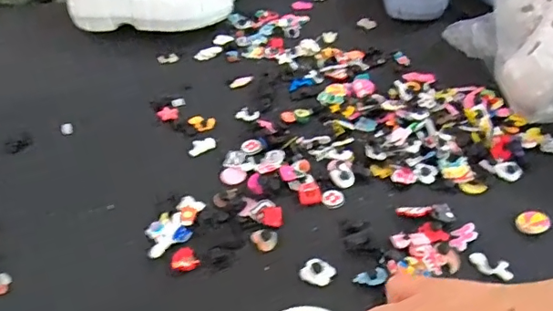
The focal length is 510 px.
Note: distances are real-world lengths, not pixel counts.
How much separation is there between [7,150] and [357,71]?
463 millimetres

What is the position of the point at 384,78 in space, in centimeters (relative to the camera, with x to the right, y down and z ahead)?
(15.3, -10.9, 72.4)

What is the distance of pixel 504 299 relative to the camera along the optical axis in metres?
0.283

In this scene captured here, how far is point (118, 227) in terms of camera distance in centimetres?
52.9

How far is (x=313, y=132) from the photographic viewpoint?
61.8cm

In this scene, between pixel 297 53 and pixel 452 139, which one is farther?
pixel 297 53

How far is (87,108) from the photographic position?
67.3cm

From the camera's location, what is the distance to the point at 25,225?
0.532 meters

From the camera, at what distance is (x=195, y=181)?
0.577 meters

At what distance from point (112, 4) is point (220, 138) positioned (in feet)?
1.030

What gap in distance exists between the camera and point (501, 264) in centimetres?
47.0

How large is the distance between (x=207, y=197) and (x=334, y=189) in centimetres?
14.0

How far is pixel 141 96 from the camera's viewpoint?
2.303 feet

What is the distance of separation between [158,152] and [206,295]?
21.2 centimetres

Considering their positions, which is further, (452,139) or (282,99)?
(282,99)

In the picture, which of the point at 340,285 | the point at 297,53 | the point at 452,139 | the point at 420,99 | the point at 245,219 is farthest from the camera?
the point at 297,53

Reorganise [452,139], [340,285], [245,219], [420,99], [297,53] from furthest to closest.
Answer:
[297,53]
[420,99]
[452,139]
[245,219]
[340,285]

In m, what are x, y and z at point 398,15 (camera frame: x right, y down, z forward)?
(0.199, -0.229, 0.830)

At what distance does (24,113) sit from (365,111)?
0.437 metres

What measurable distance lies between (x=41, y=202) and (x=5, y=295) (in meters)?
0.115

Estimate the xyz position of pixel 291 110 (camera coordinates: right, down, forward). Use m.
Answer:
(0.020, -0.057, 0.653)

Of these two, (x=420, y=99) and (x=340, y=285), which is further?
(x=420, y=99)

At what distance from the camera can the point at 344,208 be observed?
21.27 inches
